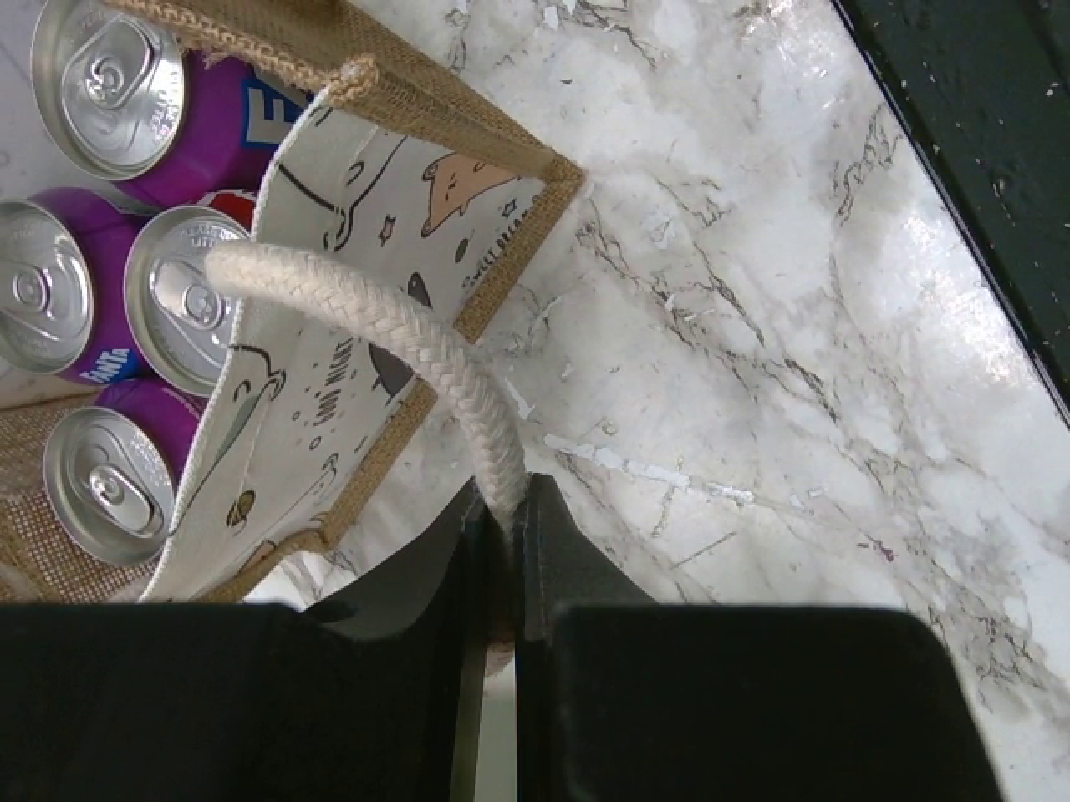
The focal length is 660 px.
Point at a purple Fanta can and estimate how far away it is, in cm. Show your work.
Pixel: (157, 121)
Endpoints: (118, 187), (178, 47)
Span in pixels = √((178 - 118)² + (187 - 47)²) = 152 px
True span ≈ 4.4 cm
Distance = focal length · true span / span in pixels = 660 · 4.4 / 152 = 19.1 cm
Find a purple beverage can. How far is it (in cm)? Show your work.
Pixel: (117, 455)
Endpoints: (88, 552), (139, 380)
Span in pixels = √((139 - 88)² + (552 - 380)²) = 179 px
True span ≈ 6.0 cm
Distance = focal length · true span / span in pixels = 660 · 6.0 / 179 = 22.1 cm
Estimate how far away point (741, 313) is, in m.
0.253
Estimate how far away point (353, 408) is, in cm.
22.3
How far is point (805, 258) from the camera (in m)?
0.243
